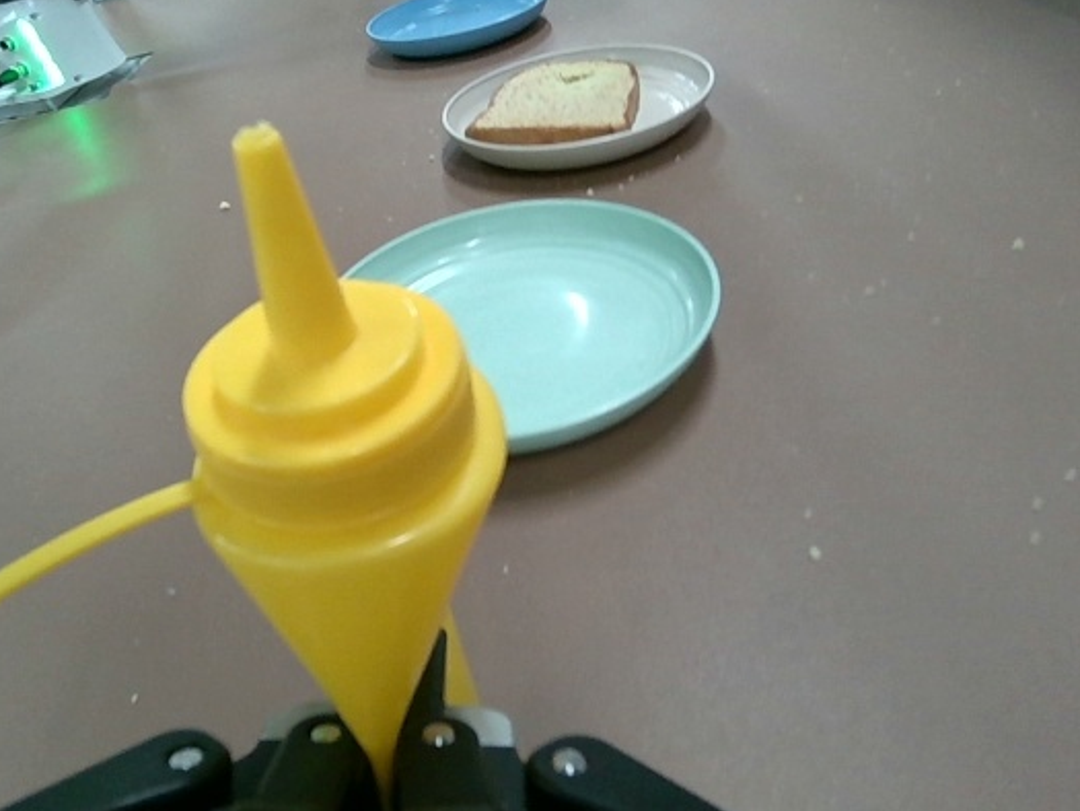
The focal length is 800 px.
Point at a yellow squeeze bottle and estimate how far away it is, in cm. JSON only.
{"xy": [346, 429], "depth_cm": 9.2}
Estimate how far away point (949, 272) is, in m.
0.38
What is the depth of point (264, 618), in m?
0.30
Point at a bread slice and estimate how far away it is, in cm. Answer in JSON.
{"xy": [558, 99], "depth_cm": 58.4}
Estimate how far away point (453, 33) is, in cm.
77.2
